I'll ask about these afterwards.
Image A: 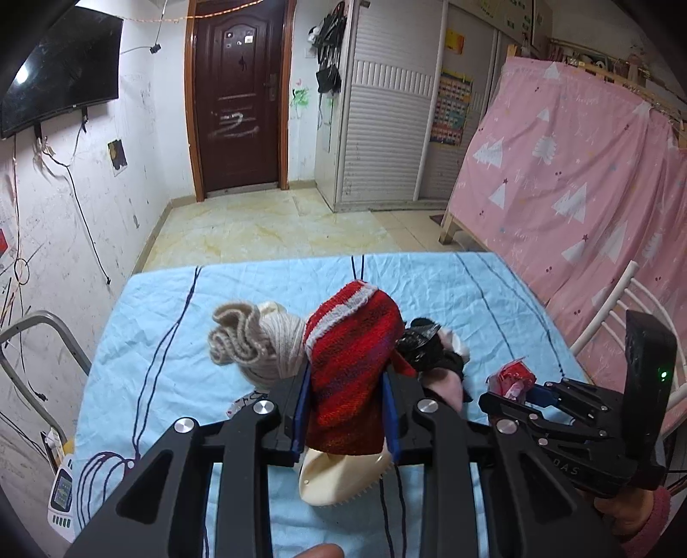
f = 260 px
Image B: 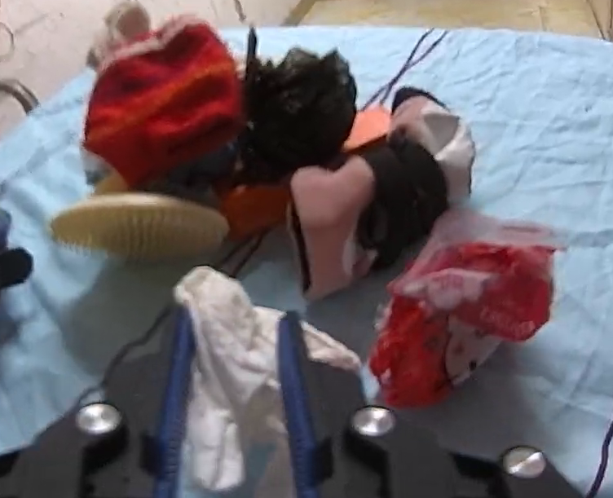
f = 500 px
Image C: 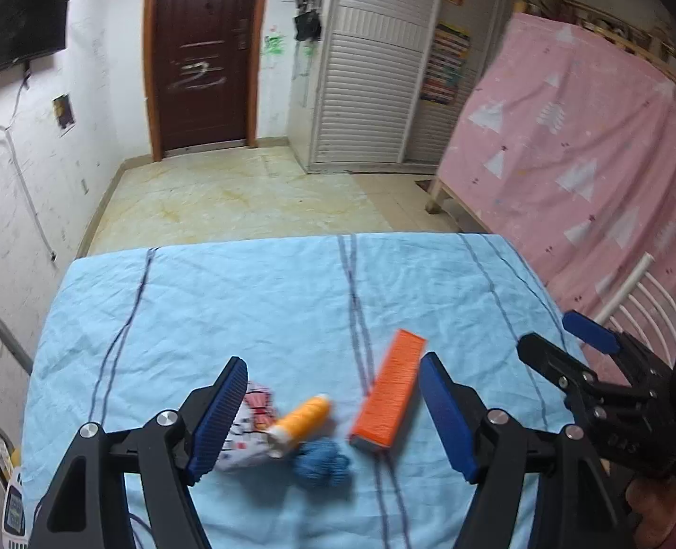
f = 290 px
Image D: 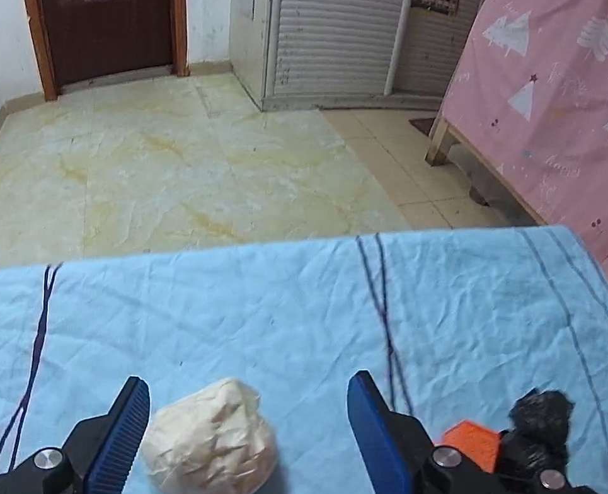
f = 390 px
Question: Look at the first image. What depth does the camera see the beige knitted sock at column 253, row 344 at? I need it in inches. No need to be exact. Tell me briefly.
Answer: The depth is 6in.

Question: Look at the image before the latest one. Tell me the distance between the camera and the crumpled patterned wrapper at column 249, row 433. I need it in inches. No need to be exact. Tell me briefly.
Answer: I'd estimate 5in.

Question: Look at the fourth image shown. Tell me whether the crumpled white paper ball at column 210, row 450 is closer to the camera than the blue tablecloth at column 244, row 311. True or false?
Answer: True

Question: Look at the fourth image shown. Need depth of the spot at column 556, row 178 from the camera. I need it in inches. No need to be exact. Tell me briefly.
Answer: Its depth is about 47in.

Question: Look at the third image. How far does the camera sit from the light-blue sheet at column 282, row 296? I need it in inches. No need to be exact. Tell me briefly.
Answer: 10in from the camera.

